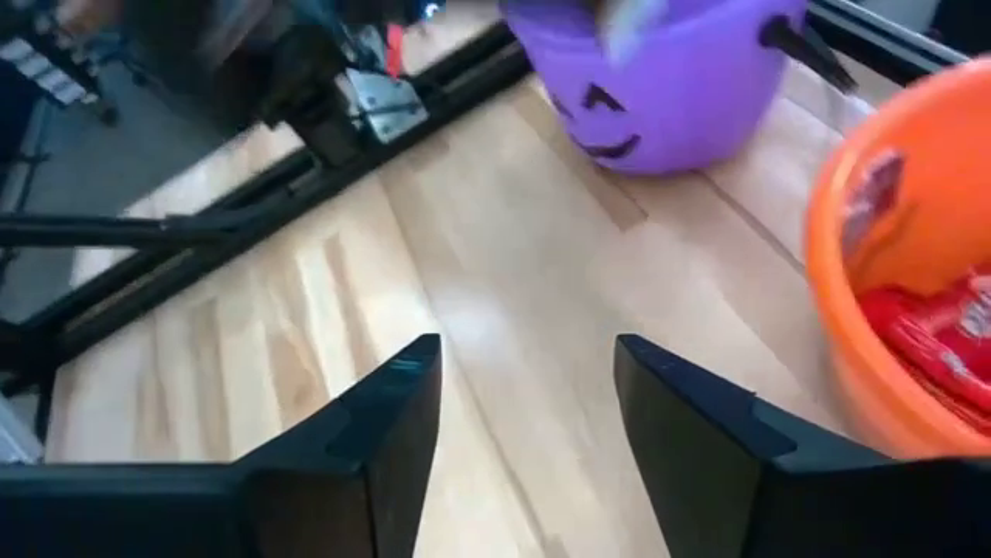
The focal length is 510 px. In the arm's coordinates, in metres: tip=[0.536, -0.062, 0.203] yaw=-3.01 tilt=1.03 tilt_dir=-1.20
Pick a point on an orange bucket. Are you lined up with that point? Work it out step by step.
Orange bucket: at (923, 242)
Going straight down, the gripper lands at: (654, 520)
Error right in the image: about 0.146 m
Error up in the image: about 0.099 m
Image right, in the arm's axes = (cos(yaw), sin(yaw)) = (cos(-3.01), sin(-3.01)) = (-0.991, -0.131)
Image up, in the arm's axes = (-sin(yaw), cos(yaw)) = (0.131, -0.991)
Move = error right * image right + error up * image up = 0.146 * (-0.991, -0.131) + 0.099 * (0.131, -0.991) = (-0.132, -0.117) m
New position = tip + move = (0.536, -0.062) + (-0.132, -0.117) = (0.404, -0.179) m
Length of the move = sqrt((-0.132)^2 + (-0.117)^2) = 0.176 m
Lined up (within 0.02 m)? 0.176 >= 0.02, so no
